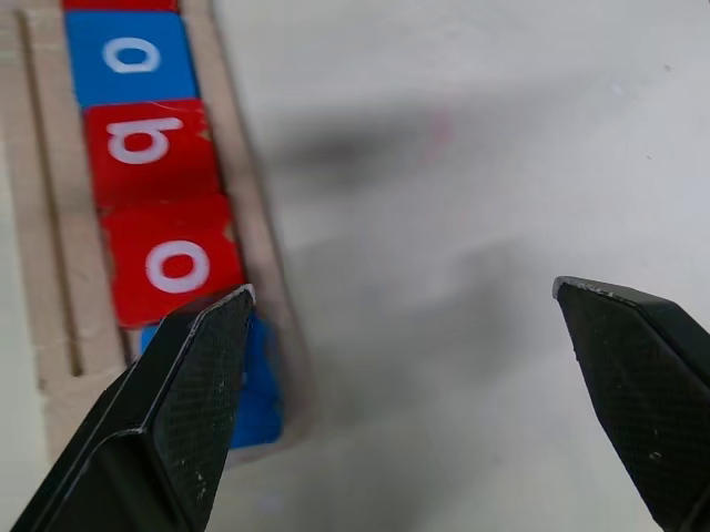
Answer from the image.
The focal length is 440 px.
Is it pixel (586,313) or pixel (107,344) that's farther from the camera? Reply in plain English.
Pixel (107,344) is the farther one.
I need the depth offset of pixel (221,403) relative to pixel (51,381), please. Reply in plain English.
Just about -3.9 cm.
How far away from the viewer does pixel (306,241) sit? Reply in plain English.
Around 15.1 cm.
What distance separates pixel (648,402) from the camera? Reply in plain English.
Around 7.1 cm.
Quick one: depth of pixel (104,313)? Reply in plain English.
I'd say 11.9 cm.
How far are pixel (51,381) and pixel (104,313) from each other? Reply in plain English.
approx 2.3 cm
